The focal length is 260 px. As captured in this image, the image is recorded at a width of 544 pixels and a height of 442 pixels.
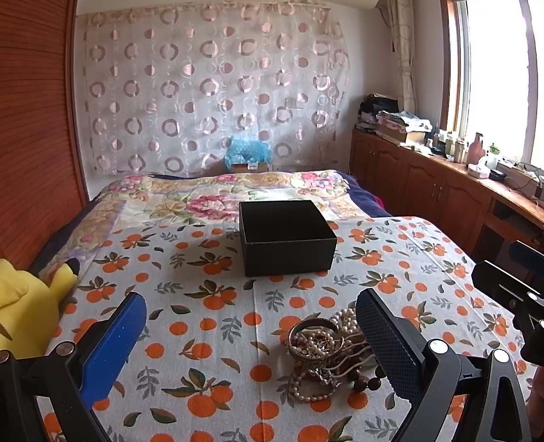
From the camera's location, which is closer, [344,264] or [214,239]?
[344,264]

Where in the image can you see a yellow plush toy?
(6, 320)

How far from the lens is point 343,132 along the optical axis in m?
2.241

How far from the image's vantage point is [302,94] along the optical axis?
201.2 centimetres

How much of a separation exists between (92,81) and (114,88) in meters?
0.222

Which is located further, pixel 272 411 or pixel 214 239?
pixel 214 239

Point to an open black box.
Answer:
[286,240]

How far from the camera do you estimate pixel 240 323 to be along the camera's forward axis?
284 millimetres

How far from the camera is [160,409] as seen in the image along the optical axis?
17.6cm

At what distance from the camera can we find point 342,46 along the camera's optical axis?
6.119 ft

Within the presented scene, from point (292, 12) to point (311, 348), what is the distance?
7.663ft

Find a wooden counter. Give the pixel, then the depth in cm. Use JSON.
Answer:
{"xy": [464, 185], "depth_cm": 115.8}

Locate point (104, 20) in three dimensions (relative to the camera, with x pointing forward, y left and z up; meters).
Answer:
(1.306, 1.322, 1.652)

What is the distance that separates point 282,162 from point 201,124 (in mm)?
766

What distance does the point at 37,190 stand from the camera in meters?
0.694

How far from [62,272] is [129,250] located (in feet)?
1.196

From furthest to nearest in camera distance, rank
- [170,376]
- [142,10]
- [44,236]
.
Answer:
[142,10], [44,236], [170,376]

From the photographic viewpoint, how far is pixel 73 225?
83.5cm

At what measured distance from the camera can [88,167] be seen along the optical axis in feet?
6.068

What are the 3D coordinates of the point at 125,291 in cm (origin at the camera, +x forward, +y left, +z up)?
(30.5, 19.8, -9.7)
